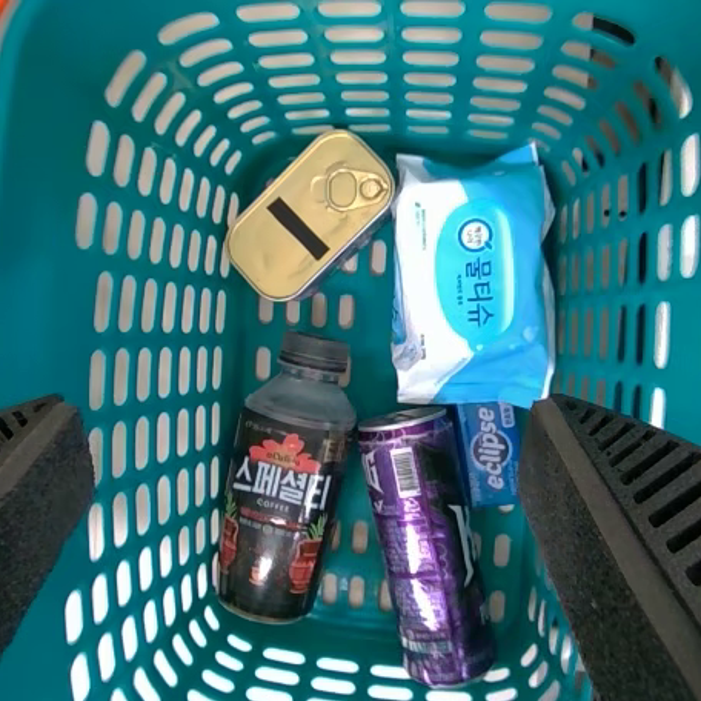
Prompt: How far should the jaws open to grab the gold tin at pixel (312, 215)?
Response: Around 5.9cm.

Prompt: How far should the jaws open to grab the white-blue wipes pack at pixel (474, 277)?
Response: Around 8.4cm.

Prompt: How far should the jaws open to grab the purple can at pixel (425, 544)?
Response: Around 5.0cm.

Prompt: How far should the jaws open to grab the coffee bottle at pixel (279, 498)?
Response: Around 6.2cm.

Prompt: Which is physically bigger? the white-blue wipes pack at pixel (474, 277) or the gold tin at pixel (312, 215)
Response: The white-blue wipes pack.

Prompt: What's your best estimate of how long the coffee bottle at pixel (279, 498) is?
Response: Around 16.3cm.

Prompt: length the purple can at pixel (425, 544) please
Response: Around 15.5cm.

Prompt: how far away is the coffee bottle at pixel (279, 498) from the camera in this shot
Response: Around 32.9cm.

